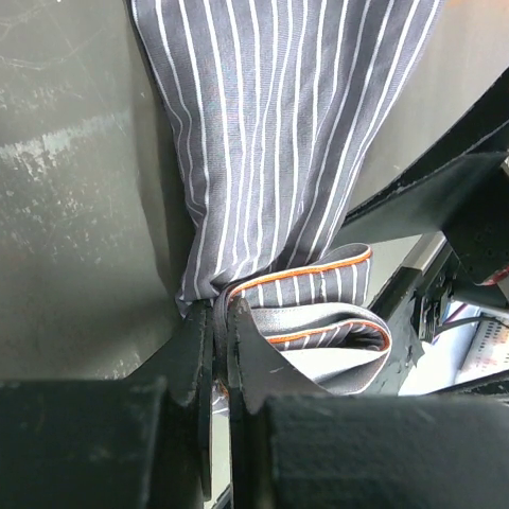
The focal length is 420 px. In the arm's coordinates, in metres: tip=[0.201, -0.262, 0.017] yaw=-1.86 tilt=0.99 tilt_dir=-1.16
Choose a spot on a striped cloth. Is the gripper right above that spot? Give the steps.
Striped cloth: pixel (280, 89)
Going straight down, the gripper lands at: (202, 301)
Gap right in the image: about 0.010 m
Gap up in the image: about 0.073 m
Image right, in the arm's axes = (cos(yaw), sin(yaw)) = (cos(-1.86), sin(-1.86)) = (-0.285, -0.958)
Image up, in the arm's axes = (-sin(yaw), cos(yaw)) = (0.958, -0.285)
Move = gap right * image right + gap up * image up = 0.010 * (-0.285, -0.958) + 0.073 * (0.958, -0.285) = (0.067, -0.030) m
Target = tip + move = (0.201, -0.262) + (0.067, -0.030) = (0.268, -0.292) m
Distance to move = sqrt(0.067^2 + (-0.030)^2) = 0.073 m
Lined up (within 0.02 m)? 0.073 >= 0.02, so no
